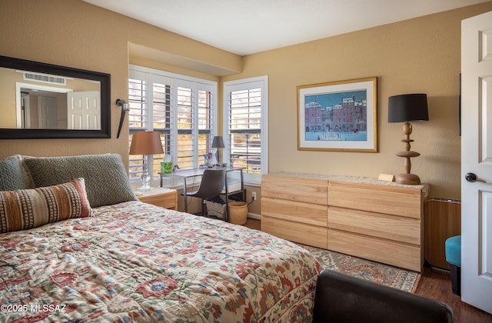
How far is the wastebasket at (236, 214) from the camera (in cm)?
429.7
